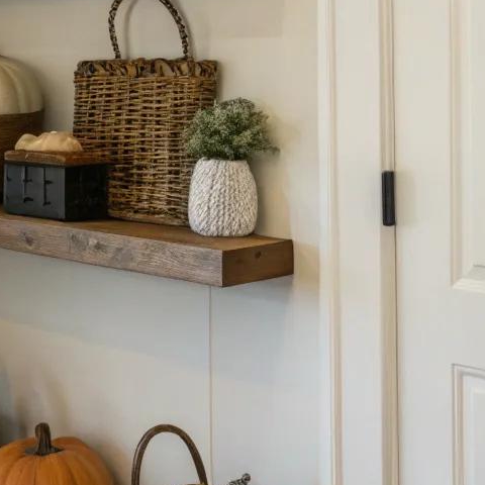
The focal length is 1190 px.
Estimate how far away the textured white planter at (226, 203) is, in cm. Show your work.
Endpoints: (222, 160), (222, 238)
Real span: about 14.7 cm
Span in pixels = 238 - 160 = 78 px
Depth = focal length * real span / span in pixels = 1190 * 14.7 / 78 = 224.3 cm
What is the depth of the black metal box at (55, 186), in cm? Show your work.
Endpoints: (2, 186), (109, 186)
Real span: about 22.3 cm
Span in pixels = 109 - 2 = 107 px
Depth = focal length * real span / span in pixels = 1190 * 22.3 / 107 = 248.0 cm
